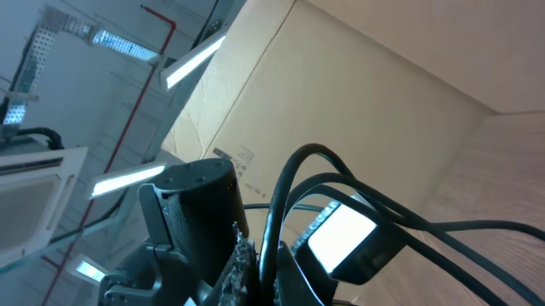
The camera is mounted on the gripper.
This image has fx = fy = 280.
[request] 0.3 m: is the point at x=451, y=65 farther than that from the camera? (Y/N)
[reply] Y.
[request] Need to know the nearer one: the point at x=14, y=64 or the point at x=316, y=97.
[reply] The point at x=316, y=97.
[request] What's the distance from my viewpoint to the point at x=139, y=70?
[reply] 3.38 m.
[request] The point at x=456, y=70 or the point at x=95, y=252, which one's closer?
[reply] The point at x=456, y=70.
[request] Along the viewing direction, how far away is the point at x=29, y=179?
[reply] 1.91 m.
